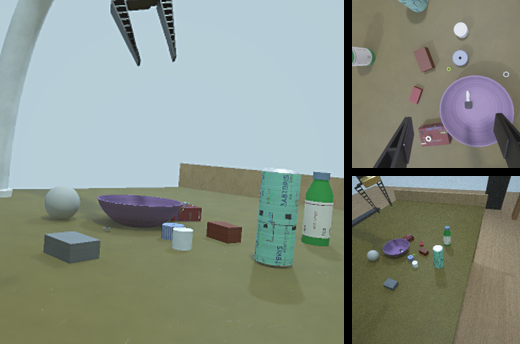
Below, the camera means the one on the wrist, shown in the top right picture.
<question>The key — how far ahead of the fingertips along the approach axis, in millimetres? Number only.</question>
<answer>255</answer>
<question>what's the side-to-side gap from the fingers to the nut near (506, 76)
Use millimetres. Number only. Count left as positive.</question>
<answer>-146</answer>
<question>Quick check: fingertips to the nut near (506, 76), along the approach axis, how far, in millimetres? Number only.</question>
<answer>258</answer>
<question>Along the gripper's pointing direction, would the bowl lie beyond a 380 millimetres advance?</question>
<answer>No</answer>
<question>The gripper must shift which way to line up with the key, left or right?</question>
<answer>right</answer>
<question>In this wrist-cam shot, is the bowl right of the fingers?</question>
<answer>Yes</answer>
